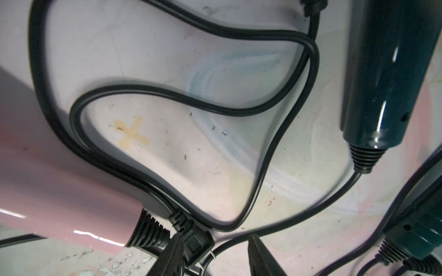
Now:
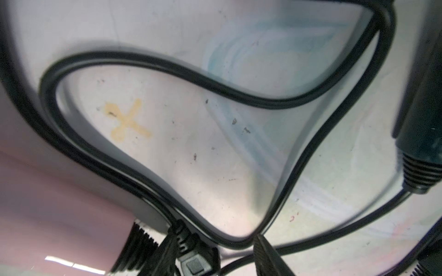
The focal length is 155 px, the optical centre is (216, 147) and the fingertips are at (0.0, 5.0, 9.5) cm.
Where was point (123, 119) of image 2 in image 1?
[128, 131]
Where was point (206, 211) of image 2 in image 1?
[198, 200]
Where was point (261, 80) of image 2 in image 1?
[230, 95]
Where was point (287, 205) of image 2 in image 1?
[263, 191]
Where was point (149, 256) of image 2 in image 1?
[156, 235]
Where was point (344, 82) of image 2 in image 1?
[294, 92]
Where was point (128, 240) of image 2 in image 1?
[138, 223]
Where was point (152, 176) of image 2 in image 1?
[153, 175]
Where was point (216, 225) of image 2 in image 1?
[208, 212]
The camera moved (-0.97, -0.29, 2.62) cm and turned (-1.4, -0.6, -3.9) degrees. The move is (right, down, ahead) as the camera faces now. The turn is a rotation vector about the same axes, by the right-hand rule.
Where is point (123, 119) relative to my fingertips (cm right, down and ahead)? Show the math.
Match in image 1: (128, 131)
Lens distortion: small
With the camera's turn undone = (128, 131) rotated by (1.4, 0.6, 3.9) degrees = (131, 121)
Parallax in x = 131 − 123 = 8 px, too small to triangulate
Depth by eye ≈ 7.7 cm
Right of the camera = (x − centre x) × depth ÷ focal length = (123 − 216) × 7.7 ÷ 155 = -4.6 cm
Down from the camera = (y − centre y) × depth ÷ focal length = (119 − 147) × 7.7 ÷ 155 = -1.4 cm
From the fingertips = (right, down, depth) − fingertips = (-4.6, -1.4, 7.7) − (0.0, 5.0, 9.5) = (-4.6, -6.4, -1.8) cm
Between the fingers? no
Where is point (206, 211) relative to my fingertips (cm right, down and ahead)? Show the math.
Match in image 1: (198, 200)
Lens distortion: small
With the camera's turn undone = (198, 200) rotated by (1.4, 0.6, 3.9) degrees = (196, 194)
Parallax in y = 194 − 211 = -17 px
Pixels from centre = 194 − 147 = 47 px
Depth = (focal length × move down − pixels from centre × move ahead) ÷ parallax = (155 × (-0.29) − 47 × 2.62) ÷ (-17) = (-44.95 − 123.14) ÷ (-17) = -168.09 ÷ (-17) = 9.9 cm
Right of the camera ≈ -0.6 cm
Down from the camera ≈ 3.8 cm
From the fingertips = (right, down, depth) − fingertips = (-0.6, 3.8, 9.9) − (0.0, 5.0, 9.5) = (-0.6, -1.2, 0.4) cm
Between the fingers? maybe
